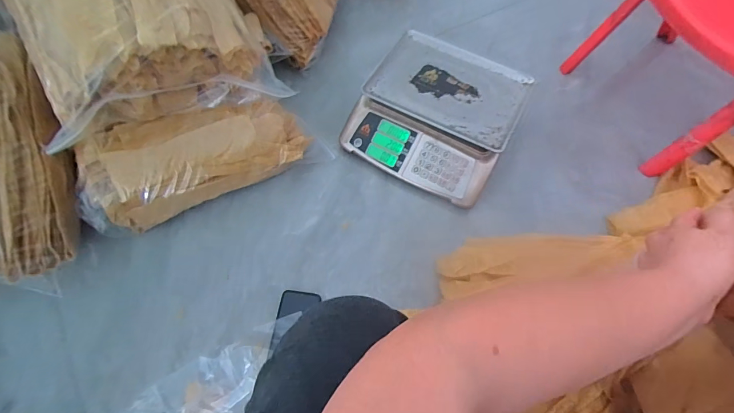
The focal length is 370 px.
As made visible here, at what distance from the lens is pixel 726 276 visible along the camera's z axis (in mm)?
288

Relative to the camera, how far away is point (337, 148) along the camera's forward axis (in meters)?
0.894

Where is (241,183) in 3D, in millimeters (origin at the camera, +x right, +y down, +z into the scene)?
(-263, -47, 786)

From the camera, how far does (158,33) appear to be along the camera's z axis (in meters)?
0.574

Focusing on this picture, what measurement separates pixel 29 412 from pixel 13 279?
268 mm

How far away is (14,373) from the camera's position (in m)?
0.689

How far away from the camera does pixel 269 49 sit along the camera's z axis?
0.851m

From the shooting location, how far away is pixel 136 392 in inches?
27.62

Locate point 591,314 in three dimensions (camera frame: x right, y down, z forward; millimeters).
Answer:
(146, 70, 244)

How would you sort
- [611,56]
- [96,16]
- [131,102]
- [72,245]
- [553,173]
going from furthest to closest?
[611,56], [553,173], [72,245], [131,102], [96,16]

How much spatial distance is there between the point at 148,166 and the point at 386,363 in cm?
65.3

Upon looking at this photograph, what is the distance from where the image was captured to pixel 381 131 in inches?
33.36

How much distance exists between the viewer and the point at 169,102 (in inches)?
27.93

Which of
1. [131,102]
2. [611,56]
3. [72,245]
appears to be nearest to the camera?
[131,102]

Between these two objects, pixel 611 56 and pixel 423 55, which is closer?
pixel 423 55

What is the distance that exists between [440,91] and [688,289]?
25.88 inches

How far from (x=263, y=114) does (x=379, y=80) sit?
0.274 m

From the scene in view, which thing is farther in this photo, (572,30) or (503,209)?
(572,30)

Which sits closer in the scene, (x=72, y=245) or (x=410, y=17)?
(x=72, y=245)

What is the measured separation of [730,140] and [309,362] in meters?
1.107

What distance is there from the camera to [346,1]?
1.125 meters

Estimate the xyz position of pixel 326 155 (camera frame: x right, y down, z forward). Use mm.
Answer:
(-94, -119, 874)

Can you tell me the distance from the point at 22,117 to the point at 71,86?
15.1 centimetres
